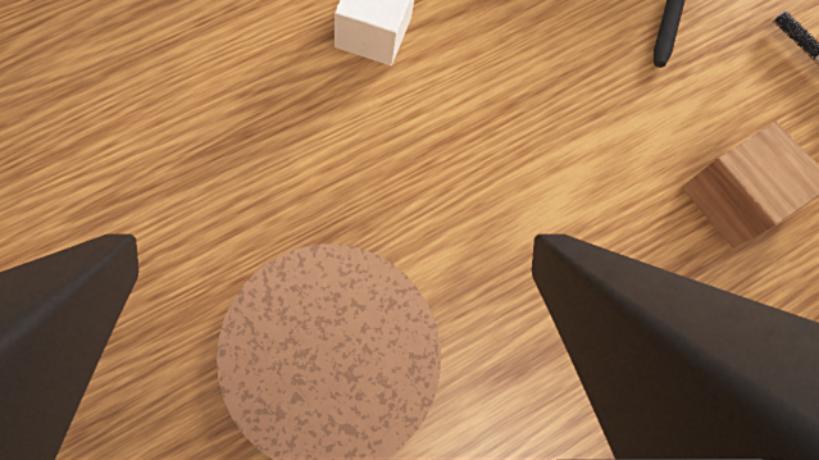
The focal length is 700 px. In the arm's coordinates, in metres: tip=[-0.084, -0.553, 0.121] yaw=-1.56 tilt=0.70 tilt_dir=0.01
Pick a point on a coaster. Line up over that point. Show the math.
Coaster: pixel (328, 356)
Where the gripper would land if lowered vertically: (334, 370)
Gap right in the image ≈ -0.003 m
Gap up in the image ≈ 0.005 m
Image right, in the arm's axes = (cos(yaw), sin(yaw)) = (cos(-1.56), sin(-1.56)) = (0.011, -1.000)
Image up, in the arm's axes = (-sin(yaw), cos(yaw)) = (1.000, 0.011)
Move = gap right · image right + gap up · image up = -0.003 · (0.011, -1.000) + 0.005 · (1.000, 0.011) = (0.005, 0.003) m
New position = tip + move = (-0.084, -0.553) + (0.005, 0.003) = (-0.079, -0.550) m
Length of the move = √(0.005² + 0.003²) = 0.006 m
Already lined up (within 0.02 m)? 0.006 < 0.02, so yes
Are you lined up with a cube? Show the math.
Cube: pixel (373, 14)
Where the gripper would land if lowered vertically: (334, 370)
Gap right in the image ≈ 0.017 m
Gap up in the image ≈ 0.147 m
Image right, in the arm's axes = (cos(yaw), sin(yaw)) = (cos(-1.56), sin(-1.56)) = (0.011, -1.000)
Image up, in the arm's axes = (-sin(yaw), cos(yaw)) = (1.000, 0.011)
Move = gap right · image right + gap up · image up = 0.017 · (0.011, -1.000) + 0.147 · (1.000, 0.011) = (0.147, -0.015) m
New position = tip + move = (-0.084, -0.553) + (0.147, -0.015) = (0.063, -0.568) m
Length of the move = √(0.147² + (-0.015)²) = 0.148 m
Lined up (within 0.02 m)? 0.148 ≥ 0.02, so no
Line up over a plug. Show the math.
Plug: pixel (669, 22)
Where the gripper would land if lowered vertically: (334, 370)
Gap right in the image ≈ 0.158 m
Gap up in the image ≈ 0.156 m
Image right, in the arm's axes = (cos(yaw), sin(yaw)) = (cos(-1.56), sin(-1.56)) = (0.011, -1.000)
Image up, in the arm's axes = (-sin(yaw), cos(yaw)) = (1.000, 0.011)
Move = gap right · image right + gap up · image up = 0.158 · (0.011, -1.000) + 0.156 · (1.000, 0.011) = (0.158, -0.156) m
New position = tip + move = (-0.084, -0.553) + (0.158, -0.156) = (0.074, -0.709) m
Length of the move = √(0.158² + (-0.156)²) = 0.222 m
Already lined up (within 0.02 m)? 0.222 ≥ 0.02, so no
